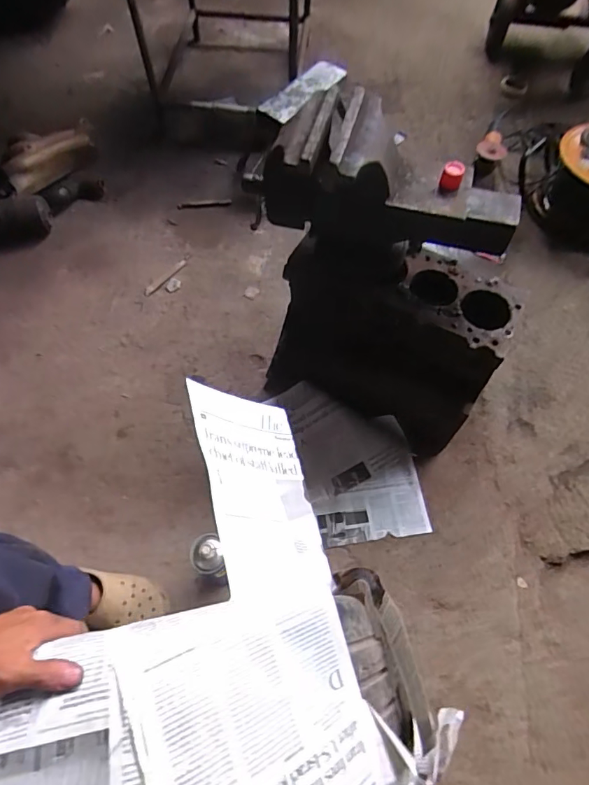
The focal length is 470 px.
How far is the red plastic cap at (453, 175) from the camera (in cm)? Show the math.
Edge pixels: (457, 160), (446, 193)
True size ≈ 5.7 cm
Size in pixels = sqrt((457 - 446)^2 + (193 - 160)^2) = 35 px
Depth = focal length * true size / size in pixels = 470 * 5.7 / 35 = 76.5 cm
